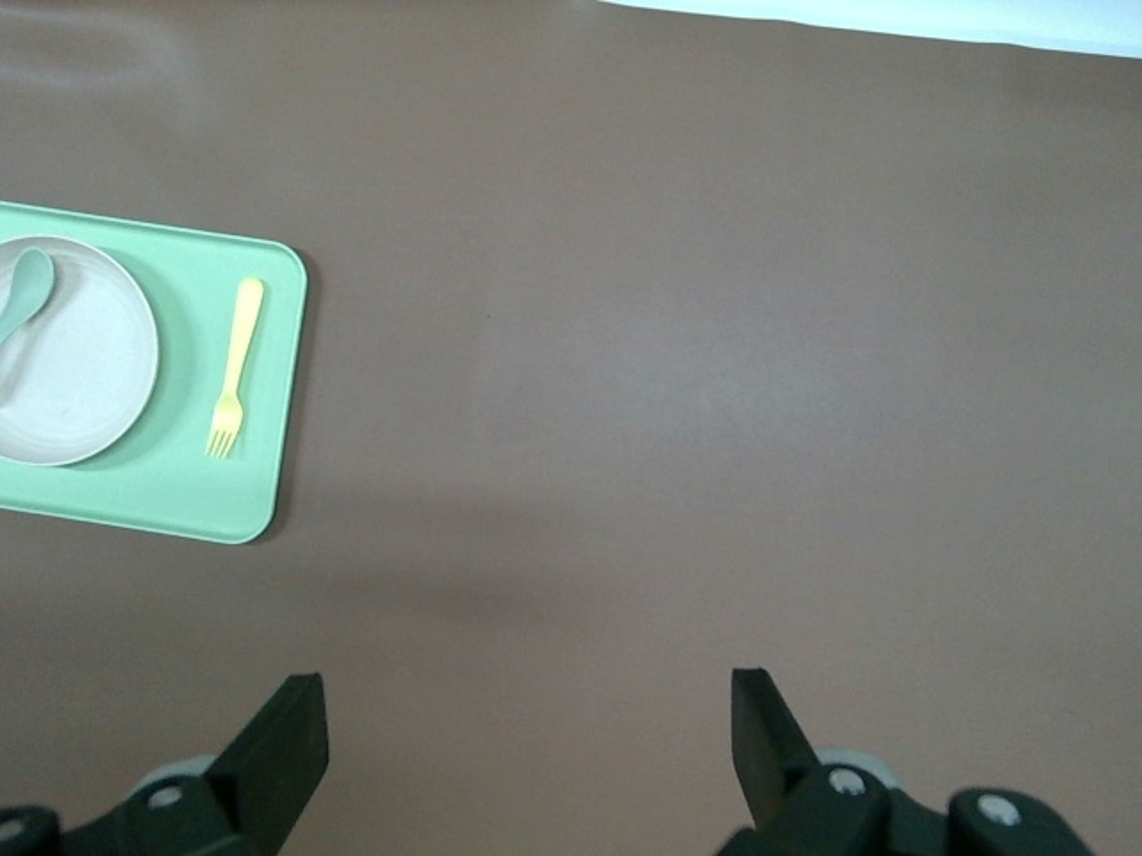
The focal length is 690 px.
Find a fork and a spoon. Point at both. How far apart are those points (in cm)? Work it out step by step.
Fork: at (227, 411), depth ≈ 60.3 cm
Spoon: at (33, 275), depth ≈ 59.1 cm
Gap in the image plane ≈ 20.1 cm
Depth gap = 60.3 − 59.1 = 1.2 cm
Distance = √(gap in the image plane² + depth gap²) = √(20.1² + 1.2²) = 20.1 cm
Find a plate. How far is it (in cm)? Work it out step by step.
Location: (81, 364)
Edge pixels: (79, 243), (79, 459)
Size in the image = 459 − 243 = 216 px
True size ≈ 18.8 cm
Distance = focal length × true size ÷ size in the image = 690 × 18.8 ÷ 216 = 60.1 cm
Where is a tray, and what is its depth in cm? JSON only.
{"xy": [156, 482], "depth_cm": 60.4}
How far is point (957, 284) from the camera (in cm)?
59.4
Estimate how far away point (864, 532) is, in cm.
59.5
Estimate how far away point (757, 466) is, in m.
0.598
